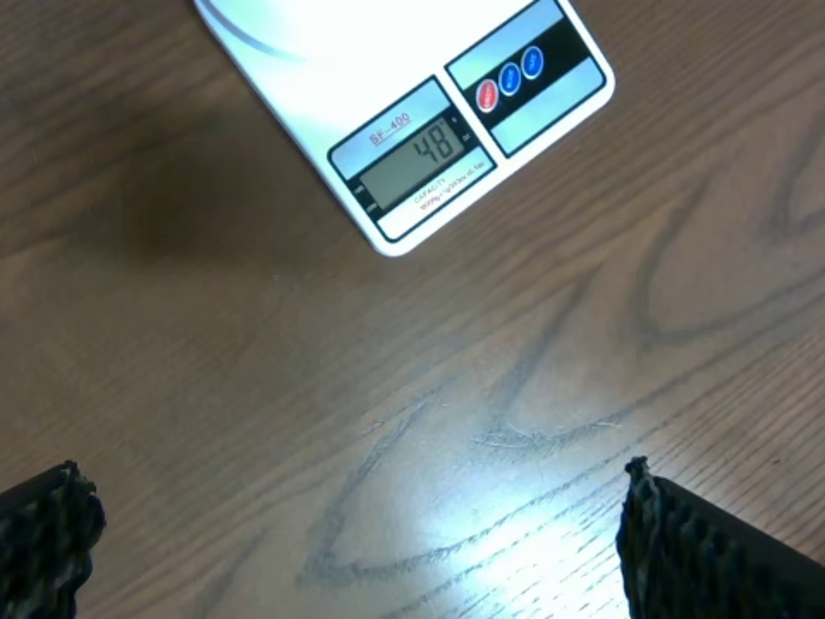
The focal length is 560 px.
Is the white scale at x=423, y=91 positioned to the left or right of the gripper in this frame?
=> For the white scale at x=423, y=91, it's right.
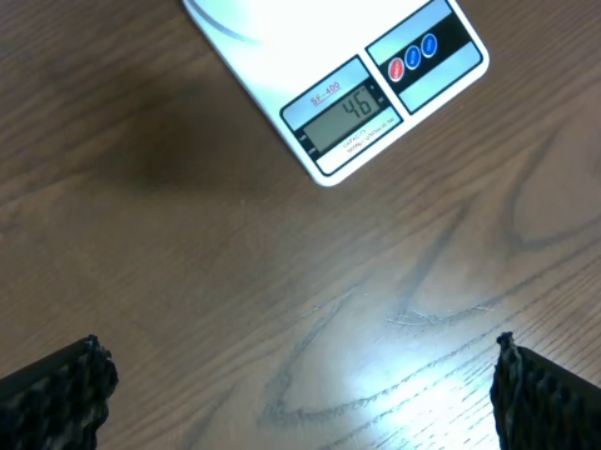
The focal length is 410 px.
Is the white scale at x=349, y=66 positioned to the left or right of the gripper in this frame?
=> For the white scale at x=349, y=66, it's right.
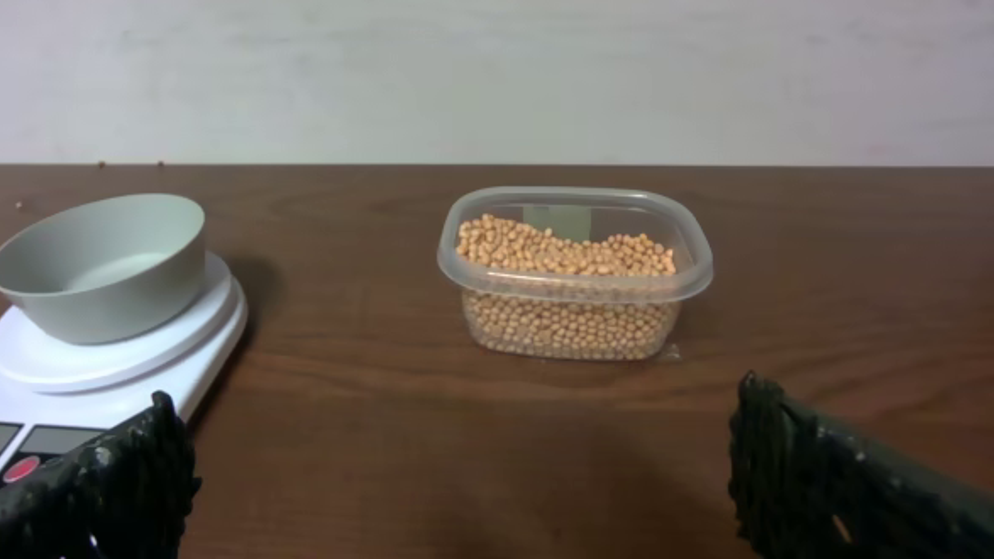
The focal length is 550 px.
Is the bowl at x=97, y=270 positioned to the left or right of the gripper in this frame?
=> For the bowl at x=97, y=270, it's left.
